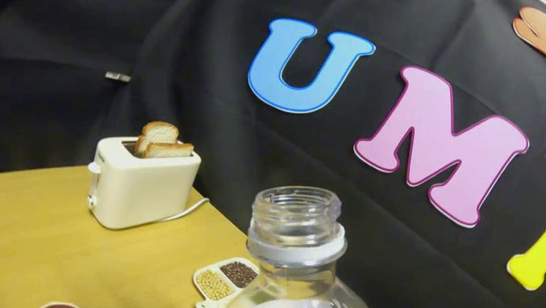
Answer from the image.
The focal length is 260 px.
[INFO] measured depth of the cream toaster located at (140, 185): 448 mm
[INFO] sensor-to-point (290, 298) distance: 81 mm
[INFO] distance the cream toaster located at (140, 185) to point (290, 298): 446 mm
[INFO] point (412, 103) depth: 542 mm
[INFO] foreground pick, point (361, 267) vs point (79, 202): point (79, 202)
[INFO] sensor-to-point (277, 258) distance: 79 mm
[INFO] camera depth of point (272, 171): 686 mm
